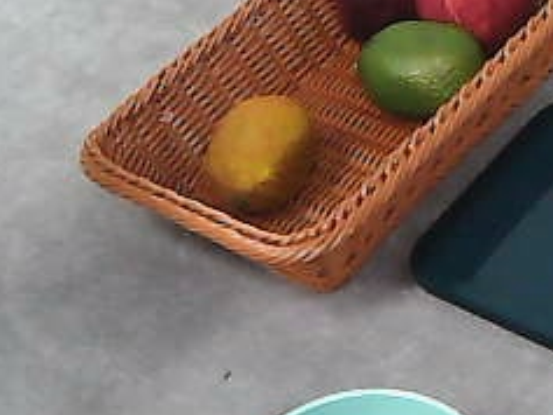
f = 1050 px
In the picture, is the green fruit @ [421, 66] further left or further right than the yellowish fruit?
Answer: Right
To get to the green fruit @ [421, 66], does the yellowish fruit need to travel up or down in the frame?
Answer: Up
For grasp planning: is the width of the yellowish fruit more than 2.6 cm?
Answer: Yep
